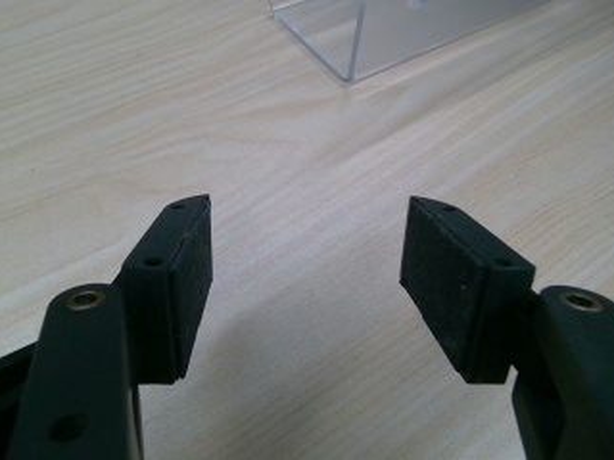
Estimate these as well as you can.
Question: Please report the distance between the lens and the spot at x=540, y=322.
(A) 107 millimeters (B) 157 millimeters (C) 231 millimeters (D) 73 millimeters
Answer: (D)

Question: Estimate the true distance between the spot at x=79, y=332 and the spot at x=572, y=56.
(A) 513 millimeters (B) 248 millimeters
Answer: (B)

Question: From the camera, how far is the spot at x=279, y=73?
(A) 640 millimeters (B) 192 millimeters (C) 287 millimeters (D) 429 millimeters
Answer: (B)

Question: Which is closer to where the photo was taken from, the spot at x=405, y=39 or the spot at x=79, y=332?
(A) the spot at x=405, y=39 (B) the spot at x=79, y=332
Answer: (B)

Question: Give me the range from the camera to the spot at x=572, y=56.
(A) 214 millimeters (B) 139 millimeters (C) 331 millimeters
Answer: (A)

